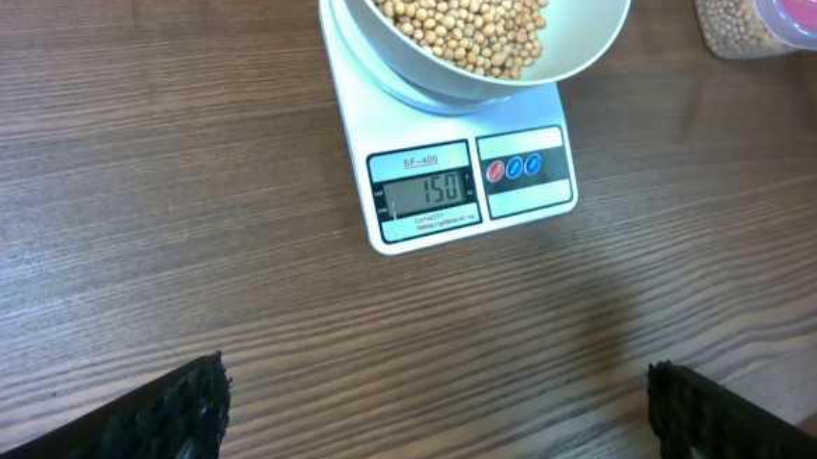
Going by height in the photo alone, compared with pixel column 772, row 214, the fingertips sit lower.
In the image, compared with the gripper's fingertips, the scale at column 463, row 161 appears higher.
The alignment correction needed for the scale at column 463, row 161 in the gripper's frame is 8 millimeters right and 21 millimeters down.
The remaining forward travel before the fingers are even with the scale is 210 millimeters.
